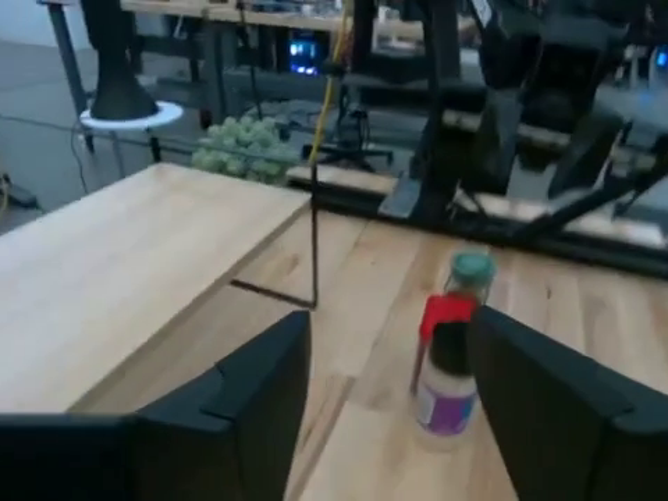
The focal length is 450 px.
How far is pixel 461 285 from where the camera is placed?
43.4 cm

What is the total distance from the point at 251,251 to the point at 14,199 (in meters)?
2.702

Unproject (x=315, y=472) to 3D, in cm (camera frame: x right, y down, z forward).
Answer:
(-1.5, 17.9, 36.1)

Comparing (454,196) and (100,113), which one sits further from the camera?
(100,113)

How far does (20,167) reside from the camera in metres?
2.826

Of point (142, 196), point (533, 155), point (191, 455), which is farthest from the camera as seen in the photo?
point (142, 196)

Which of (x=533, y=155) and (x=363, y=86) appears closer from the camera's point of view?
(x=533, y=155)

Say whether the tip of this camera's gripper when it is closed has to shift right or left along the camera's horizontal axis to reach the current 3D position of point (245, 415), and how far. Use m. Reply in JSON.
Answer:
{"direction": "left", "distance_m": 0.027}

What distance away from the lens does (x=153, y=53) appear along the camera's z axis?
9.661ft

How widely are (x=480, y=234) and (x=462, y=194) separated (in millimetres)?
105

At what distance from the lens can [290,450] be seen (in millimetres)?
86

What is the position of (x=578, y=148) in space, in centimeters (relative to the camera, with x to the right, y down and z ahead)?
(18.4, -7.7, 33.1)

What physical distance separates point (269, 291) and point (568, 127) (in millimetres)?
373

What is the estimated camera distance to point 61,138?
129.19 inches

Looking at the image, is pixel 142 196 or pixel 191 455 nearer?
pixel 191 455

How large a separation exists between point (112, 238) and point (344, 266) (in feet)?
1.014

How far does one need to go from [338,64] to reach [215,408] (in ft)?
3.712

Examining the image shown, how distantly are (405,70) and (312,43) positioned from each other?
1623 millimetres

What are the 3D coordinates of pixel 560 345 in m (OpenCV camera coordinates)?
(0.041, 0.017, 0.080)

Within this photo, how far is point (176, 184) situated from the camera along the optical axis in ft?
1.560

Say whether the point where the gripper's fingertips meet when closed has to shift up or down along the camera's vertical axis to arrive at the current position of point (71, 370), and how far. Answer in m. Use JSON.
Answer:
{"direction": "down", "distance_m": 0.048}

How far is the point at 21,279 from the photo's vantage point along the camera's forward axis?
330 millimetres

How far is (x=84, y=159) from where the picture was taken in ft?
9.753

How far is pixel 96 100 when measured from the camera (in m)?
1.829

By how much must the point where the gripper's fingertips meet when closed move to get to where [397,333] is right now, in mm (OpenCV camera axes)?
(57, 73, 396)

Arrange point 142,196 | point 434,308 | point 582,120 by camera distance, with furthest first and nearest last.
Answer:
1. point 142,196
2. point 434,308
3. point 582,120

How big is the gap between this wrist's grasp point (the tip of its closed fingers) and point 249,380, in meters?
0.047
